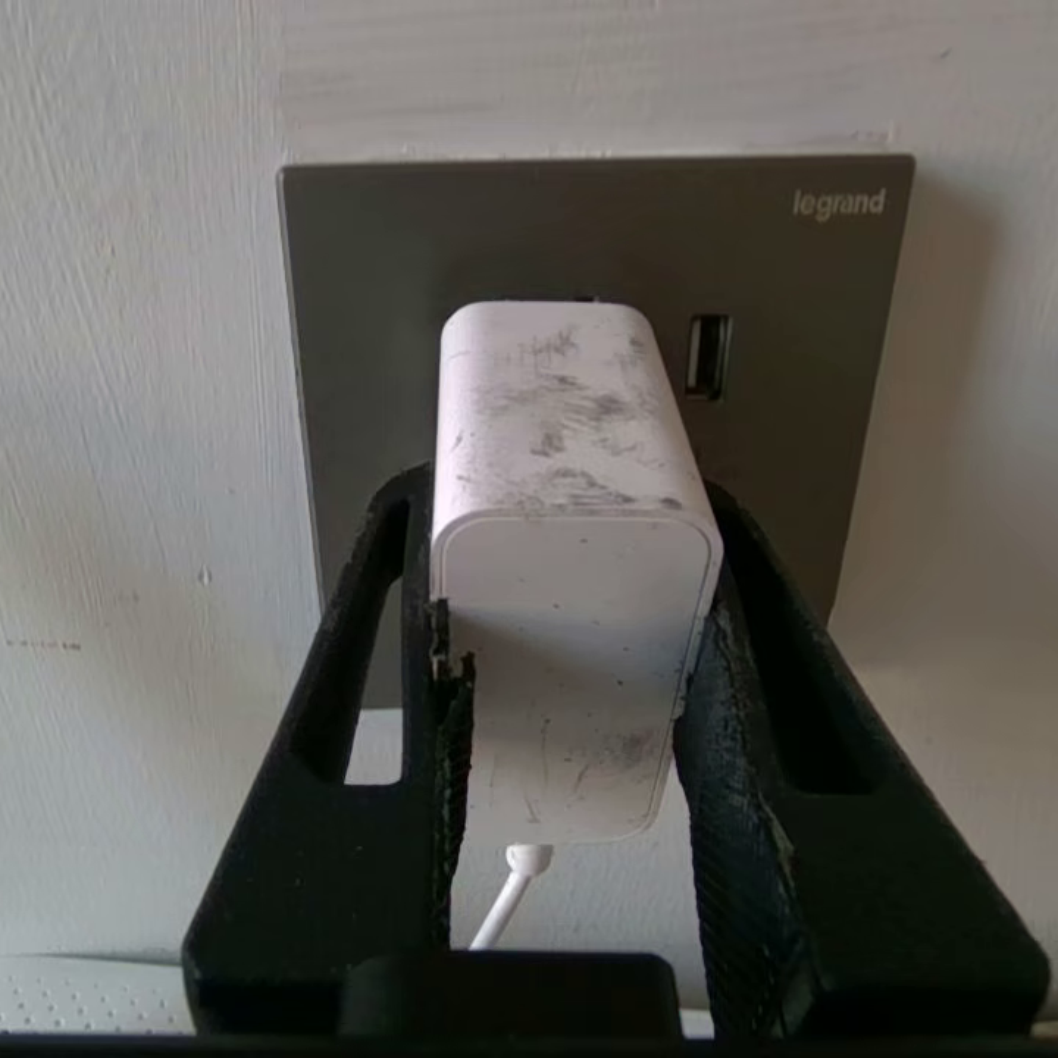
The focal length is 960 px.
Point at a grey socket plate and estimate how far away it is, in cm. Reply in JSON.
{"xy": [595, 235], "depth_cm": 13.9}
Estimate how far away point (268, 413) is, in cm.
15.5
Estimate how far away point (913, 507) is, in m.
0.166
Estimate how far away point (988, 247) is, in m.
0.148
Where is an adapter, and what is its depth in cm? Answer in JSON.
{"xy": [572, 567], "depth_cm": 10.1}
